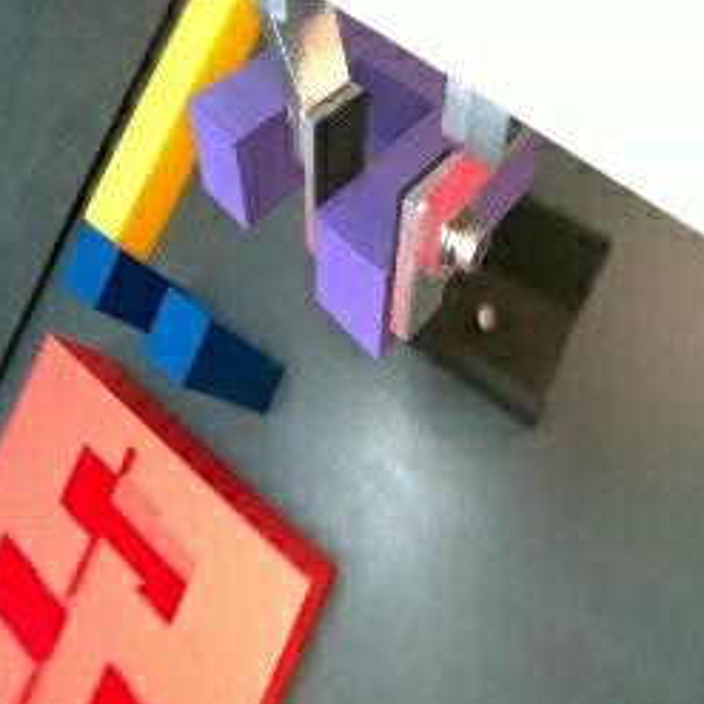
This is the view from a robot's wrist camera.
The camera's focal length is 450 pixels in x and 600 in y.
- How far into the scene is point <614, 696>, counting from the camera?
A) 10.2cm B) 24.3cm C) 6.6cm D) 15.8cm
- B
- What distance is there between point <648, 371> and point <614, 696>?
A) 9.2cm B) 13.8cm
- B
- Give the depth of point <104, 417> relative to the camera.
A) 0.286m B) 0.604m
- A
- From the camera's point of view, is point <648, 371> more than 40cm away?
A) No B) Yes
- A
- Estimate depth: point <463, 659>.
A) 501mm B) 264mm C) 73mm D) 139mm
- B
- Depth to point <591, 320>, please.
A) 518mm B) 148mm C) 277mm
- C
